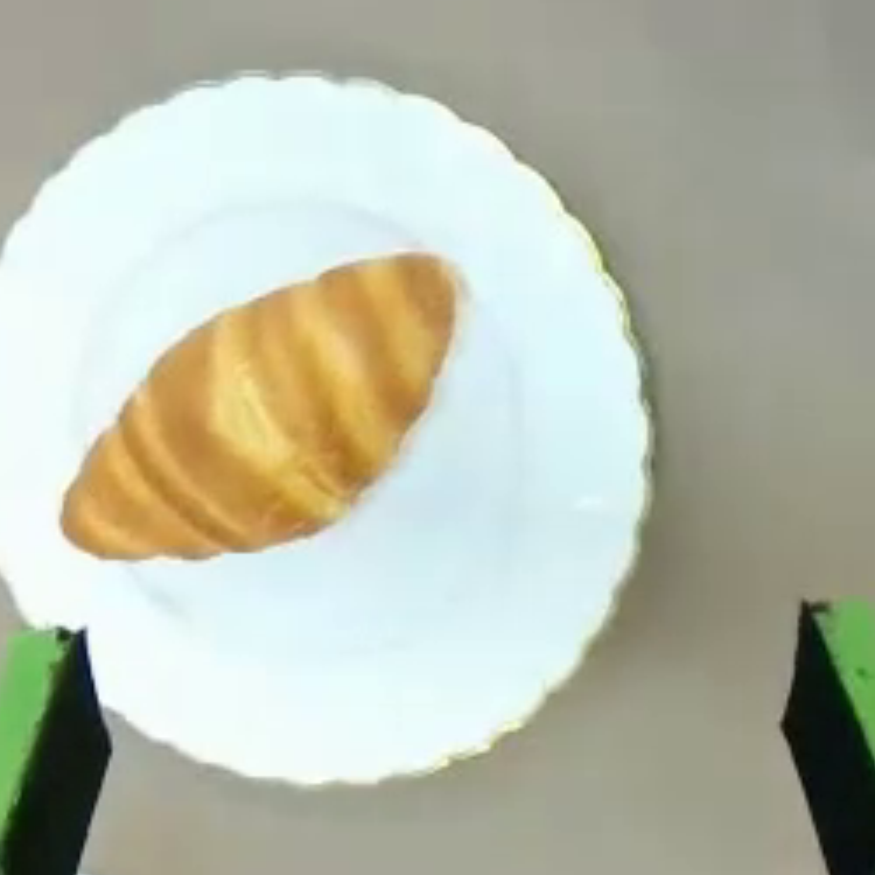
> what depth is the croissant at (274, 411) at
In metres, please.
roughly 0.347 m
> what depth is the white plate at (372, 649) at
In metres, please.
roughly 0.385 m
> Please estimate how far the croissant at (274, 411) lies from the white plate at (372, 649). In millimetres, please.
roughly 91 mm
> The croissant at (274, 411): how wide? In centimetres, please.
roughly 6.7 cm
